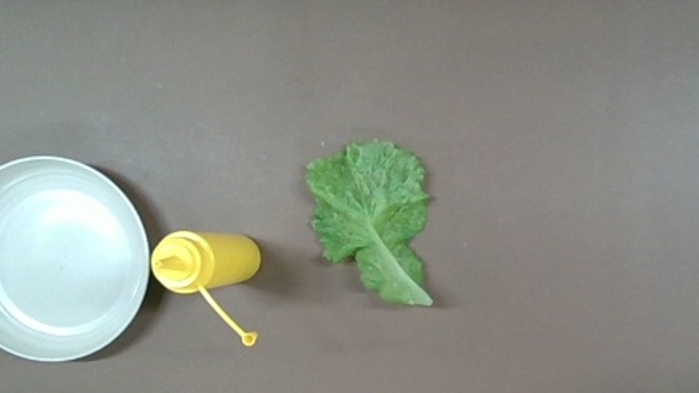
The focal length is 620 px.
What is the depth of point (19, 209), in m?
0.60
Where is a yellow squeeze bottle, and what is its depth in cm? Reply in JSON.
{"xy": [193, 260], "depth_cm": 41.6}
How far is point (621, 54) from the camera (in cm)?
58.7
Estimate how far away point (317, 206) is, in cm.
59.9
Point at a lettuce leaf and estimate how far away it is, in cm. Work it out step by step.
Pixel: (370, 194)
Edge pixels: (366, 142), (370, 288)
Span in the image = √((370 - 366)² + (288 - 142)²) = 146 px
Real span ≈ 13.9 cm
Distance from the camera = focal length · real span / span in the image = 620 · 13.9 / 146 = 59.0 cm
